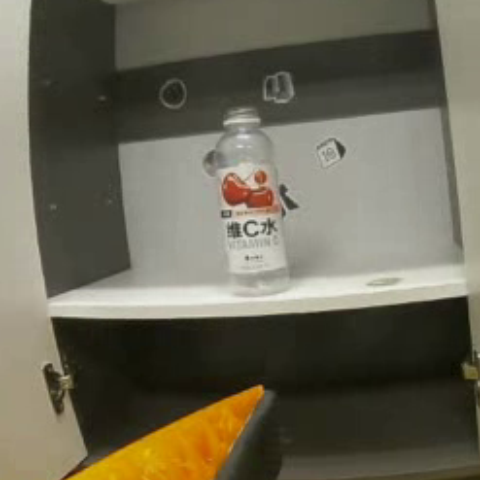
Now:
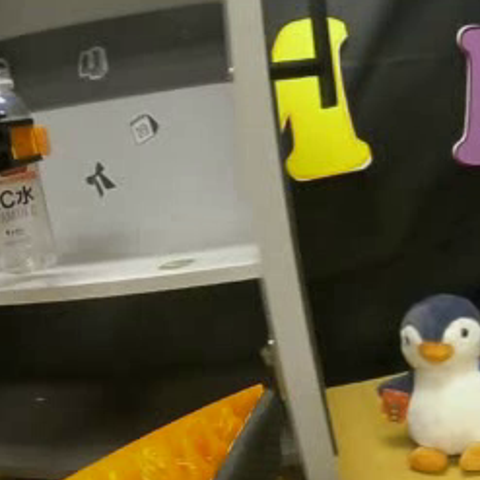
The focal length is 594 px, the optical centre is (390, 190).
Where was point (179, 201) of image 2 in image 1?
[370, 222]
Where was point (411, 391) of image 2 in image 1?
out of view
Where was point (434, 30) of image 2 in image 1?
out of view
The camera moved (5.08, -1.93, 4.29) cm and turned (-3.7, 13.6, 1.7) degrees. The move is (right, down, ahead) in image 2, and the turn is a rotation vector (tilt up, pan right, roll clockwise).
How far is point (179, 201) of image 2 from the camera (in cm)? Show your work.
In image 1: (370, 222)
Lens distortion: too large to triangulate
Depth ~ 79.7 cm
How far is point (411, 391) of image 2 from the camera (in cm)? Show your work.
In image 1: out of view, so can't triangulate
Depth ~ 67.8 cm
